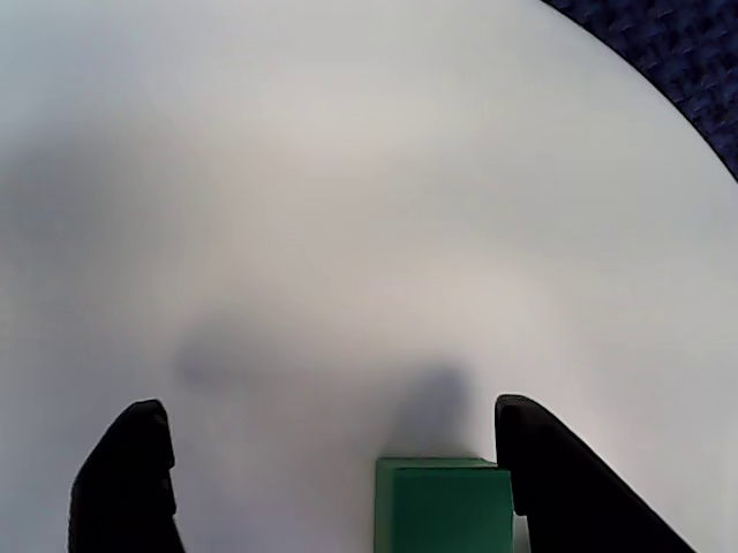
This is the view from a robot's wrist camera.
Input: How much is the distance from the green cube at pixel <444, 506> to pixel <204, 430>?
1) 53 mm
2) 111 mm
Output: 1
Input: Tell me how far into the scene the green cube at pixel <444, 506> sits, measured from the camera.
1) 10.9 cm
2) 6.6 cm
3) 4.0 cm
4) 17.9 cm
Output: 1
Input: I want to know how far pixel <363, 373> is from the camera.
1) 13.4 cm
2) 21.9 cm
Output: 1
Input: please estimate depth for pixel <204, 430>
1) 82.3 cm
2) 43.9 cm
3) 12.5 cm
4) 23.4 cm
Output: 3
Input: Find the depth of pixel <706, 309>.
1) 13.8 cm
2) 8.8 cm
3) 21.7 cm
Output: 1
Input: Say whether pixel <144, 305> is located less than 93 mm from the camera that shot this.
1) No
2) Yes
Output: 1
